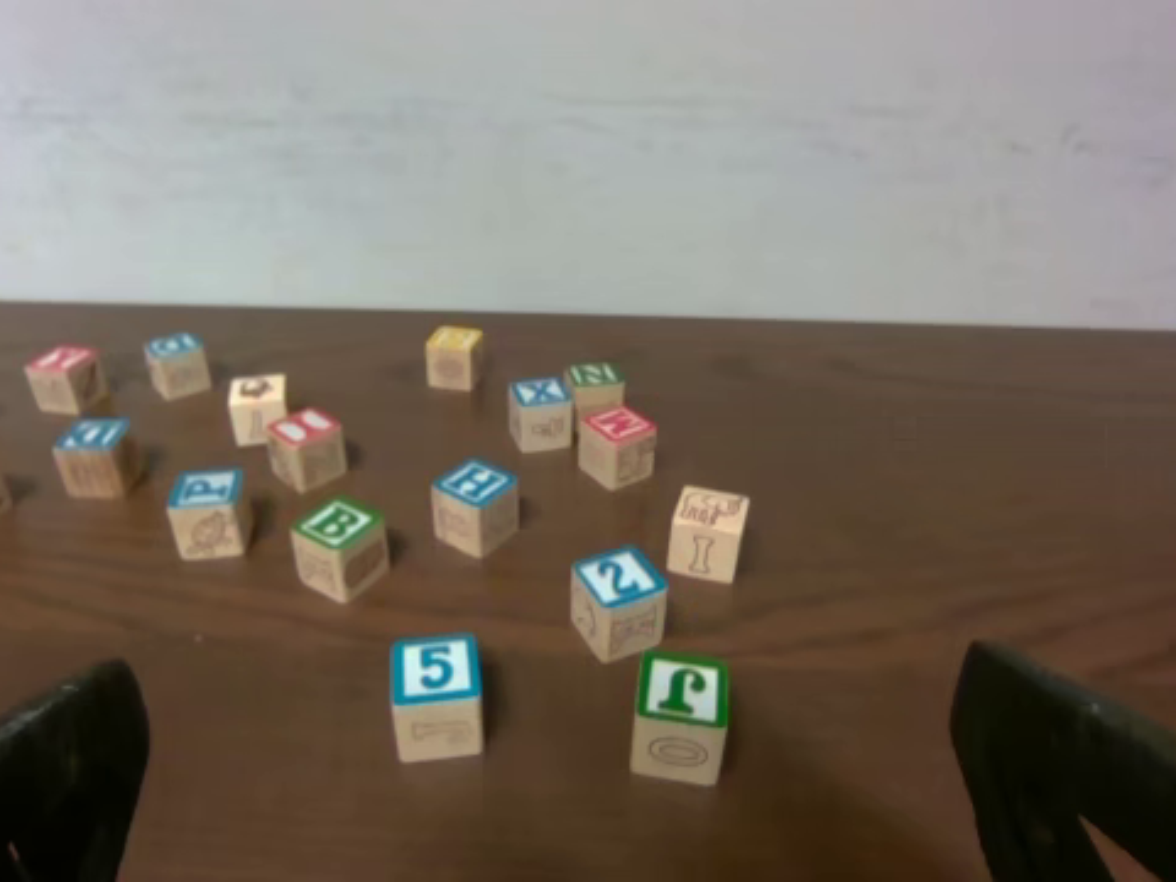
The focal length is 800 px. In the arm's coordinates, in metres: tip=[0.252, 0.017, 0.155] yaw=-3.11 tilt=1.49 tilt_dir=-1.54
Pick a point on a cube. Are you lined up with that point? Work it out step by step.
Cube: pixel (434, 665)
Where the gripper would land if lowered straight down: below the picture
Offset right in the picture ~ -0.038 m
Offset up in the picture ~ 0.136 m
Picture right, in the arm's axes = (cos(yaw), sin(yaw)) = (cos(-3.11), sin(-3.11)) = (-1.000, -0.032)
Picture up, in the arm's axes = (-sin(yaw), cos(yaw)) = (0.032, -1.000)
Move = offset right * picture right + offset up * picture up = -0.038 * (-1.000, -0.032) + 0.136 * (0.032, -1.000) = (0.042, -0.135) m
Target = tip + move = (0.252, 0.017) + (0.042, -0.135) = (0.294, -0.118) m
Distance to move = sqrt(0.042**2 + (-0.135)**2) = 0.141 m
Lined up (within 0.02 m)? 0.141 >= 0.02, so no
